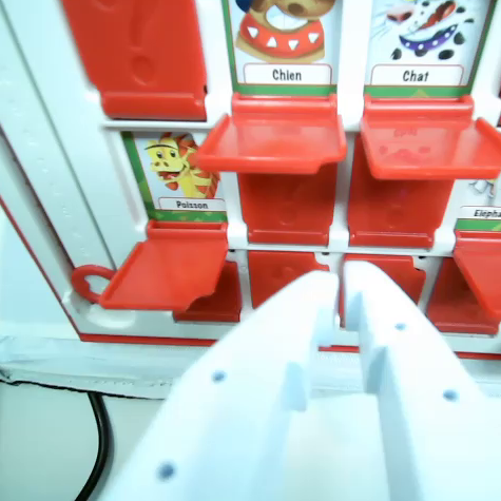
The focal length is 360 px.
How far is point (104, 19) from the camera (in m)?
0.080
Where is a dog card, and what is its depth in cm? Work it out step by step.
Position in the image: (282, 39)
Edge pixels: (228, 45), (338, 45)
Apparent span = 338 - 228 = 110 px
Real span ≈ 2.6 cm
Depth = focal length * real span / apparent span = 360 * 2.6 / 110 = 8.5 cm
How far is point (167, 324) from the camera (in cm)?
14.4
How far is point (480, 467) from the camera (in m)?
0.048
